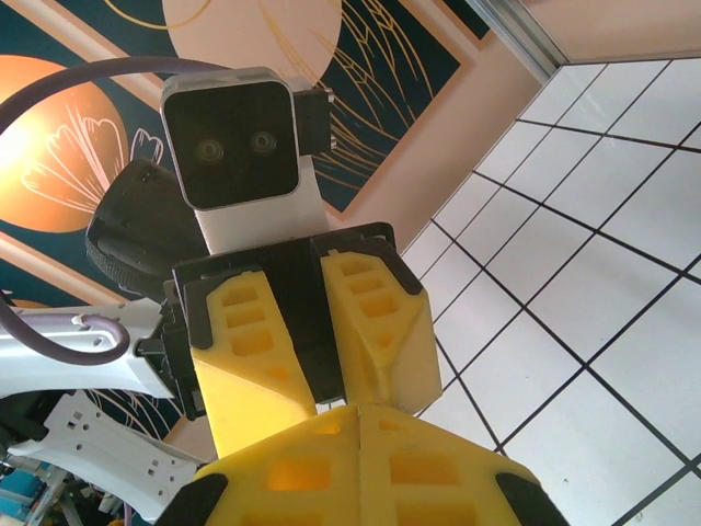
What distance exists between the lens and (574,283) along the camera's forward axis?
40.5 centimetres

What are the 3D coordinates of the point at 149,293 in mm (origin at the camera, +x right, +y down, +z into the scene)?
(-116, 15, 250)

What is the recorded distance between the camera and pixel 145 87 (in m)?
0.64

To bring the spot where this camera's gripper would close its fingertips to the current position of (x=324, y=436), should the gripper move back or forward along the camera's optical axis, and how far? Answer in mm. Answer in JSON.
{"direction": "back", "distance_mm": 18}

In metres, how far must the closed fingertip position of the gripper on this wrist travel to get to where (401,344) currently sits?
0.02

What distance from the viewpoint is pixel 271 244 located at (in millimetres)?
165

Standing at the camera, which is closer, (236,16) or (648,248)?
(648,248)

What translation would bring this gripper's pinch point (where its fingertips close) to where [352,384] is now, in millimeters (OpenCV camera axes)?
(-1, 2, 44)

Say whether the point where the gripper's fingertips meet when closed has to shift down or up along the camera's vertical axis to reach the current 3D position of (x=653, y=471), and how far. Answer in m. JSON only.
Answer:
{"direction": "down", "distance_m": 0.095}

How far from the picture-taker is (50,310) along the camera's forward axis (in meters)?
0.35

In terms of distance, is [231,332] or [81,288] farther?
[81,288]

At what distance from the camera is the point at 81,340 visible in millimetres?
310

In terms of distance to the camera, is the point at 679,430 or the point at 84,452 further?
the point at 84,452

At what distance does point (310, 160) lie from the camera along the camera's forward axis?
0.17 metres

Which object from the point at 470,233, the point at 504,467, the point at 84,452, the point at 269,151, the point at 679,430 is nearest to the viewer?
the point at 504,467

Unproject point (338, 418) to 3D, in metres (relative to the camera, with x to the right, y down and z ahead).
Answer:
(-0.002, 0.029, 0.082)

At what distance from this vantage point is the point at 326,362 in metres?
0.17

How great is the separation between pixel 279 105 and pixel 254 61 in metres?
0.57

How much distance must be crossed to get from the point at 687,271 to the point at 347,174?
0.51 m

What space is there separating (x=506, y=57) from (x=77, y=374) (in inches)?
28.25

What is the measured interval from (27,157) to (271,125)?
2.238 feet

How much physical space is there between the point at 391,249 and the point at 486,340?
340mm

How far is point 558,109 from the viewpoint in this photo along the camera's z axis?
59.2cm

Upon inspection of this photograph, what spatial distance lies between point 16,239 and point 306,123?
0.74m

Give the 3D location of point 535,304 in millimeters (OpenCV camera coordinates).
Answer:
(185, 37, 431)

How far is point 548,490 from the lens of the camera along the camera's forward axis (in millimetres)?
317

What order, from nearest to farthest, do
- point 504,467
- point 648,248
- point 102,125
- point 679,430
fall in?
point 504,467, point 679,430, point 648,248, point 102,125
